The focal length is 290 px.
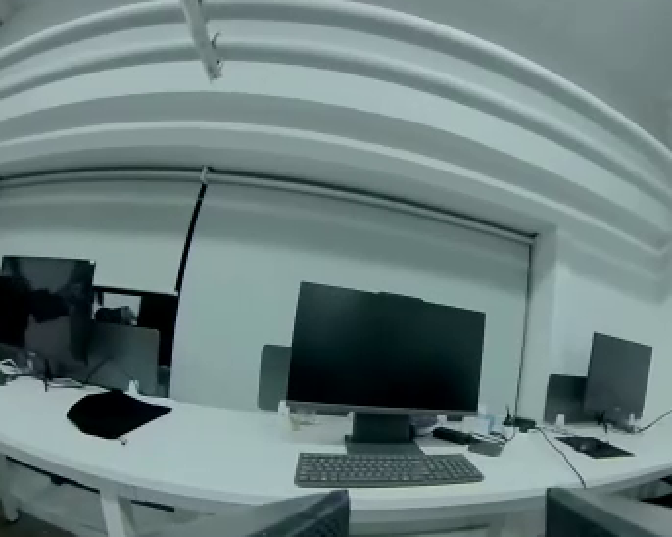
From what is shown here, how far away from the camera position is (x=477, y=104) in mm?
1073

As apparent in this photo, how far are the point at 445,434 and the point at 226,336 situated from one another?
1.07 m

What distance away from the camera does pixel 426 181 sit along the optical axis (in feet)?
4.40

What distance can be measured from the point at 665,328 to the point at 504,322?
120.4 centimetres

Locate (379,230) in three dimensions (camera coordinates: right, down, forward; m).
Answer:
(0.206, -0.193, 1.511)

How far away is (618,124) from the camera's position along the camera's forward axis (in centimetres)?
82.2

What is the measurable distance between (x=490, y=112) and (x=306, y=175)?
869 millimetres

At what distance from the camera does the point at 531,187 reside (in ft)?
4.45

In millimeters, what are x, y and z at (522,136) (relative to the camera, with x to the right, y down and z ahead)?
(863, -726, 1295)

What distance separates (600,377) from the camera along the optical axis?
0.88 m

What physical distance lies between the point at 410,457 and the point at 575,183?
5.071ft

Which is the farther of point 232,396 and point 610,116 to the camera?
point 232,396

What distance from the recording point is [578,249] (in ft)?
4.19

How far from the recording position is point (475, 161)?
136.3 cm

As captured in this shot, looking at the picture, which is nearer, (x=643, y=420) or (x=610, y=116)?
(x=610, y=116)

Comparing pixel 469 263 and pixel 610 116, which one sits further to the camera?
pixel 469 263

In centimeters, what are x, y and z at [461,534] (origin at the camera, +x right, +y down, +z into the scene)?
(50.6, 127.2, 96.9)

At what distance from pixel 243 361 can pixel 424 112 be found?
4.545 ft

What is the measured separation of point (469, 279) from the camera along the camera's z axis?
1.44 m

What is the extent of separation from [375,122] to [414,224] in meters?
0.52

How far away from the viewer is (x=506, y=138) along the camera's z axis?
4.218 feet
